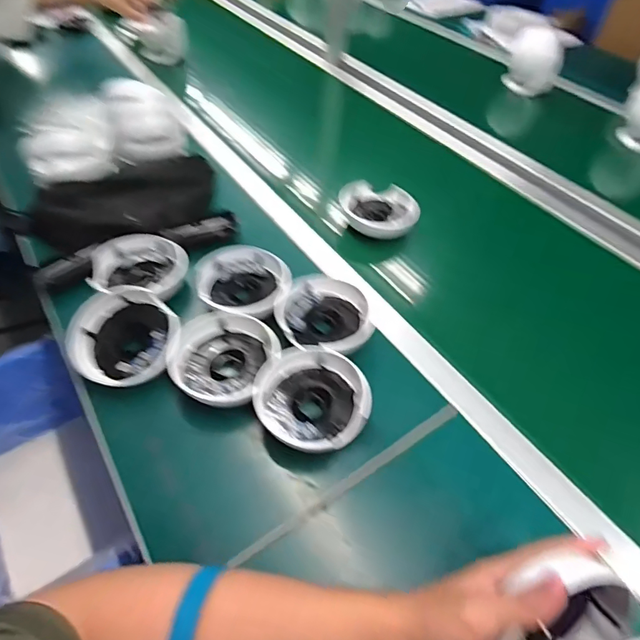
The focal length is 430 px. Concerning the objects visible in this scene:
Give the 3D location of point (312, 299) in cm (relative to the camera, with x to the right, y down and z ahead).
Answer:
(-1.0, -2.7, 56.6)

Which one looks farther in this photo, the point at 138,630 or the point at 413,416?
the point at 413,416

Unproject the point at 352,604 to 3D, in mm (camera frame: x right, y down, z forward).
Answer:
(24, 208, 314)

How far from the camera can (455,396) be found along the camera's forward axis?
53.0 centimetres

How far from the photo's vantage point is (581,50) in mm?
1290

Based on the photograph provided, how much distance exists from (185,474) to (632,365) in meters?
0.736

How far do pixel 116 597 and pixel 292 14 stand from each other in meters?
1.955

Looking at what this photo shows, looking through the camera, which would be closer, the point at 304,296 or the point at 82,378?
the point at 82,378

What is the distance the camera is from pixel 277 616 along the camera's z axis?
1.030 feet

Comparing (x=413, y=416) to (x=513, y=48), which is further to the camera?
(x=513, y=48)

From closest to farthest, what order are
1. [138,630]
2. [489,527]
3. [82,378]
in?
[138,630], [489,527], [82,378]

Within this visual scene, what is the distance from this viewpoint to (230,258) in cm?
59.7

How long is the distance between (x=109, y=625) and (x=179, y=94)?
1.138 m

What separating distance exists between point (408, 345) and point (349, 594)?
1.048ft

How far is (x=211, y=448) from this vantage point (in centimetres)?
46.4

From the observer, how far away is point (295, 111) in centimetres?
149.6

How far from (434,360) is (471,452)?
127 mm

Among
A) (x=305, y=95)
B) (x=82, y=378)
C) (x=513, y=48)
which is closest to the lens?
(x=82, y=378)

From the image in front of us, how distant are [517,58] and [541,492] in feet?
3.469

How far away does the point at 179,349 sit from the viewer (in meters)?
0.494

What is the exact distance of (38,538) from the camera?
796 millimetres

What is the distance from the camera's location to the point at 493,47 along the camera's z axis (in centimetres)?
126.5

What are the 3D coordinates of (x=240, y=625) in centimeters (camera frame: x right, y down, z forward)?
(-5.7, 22.1, 31.0)
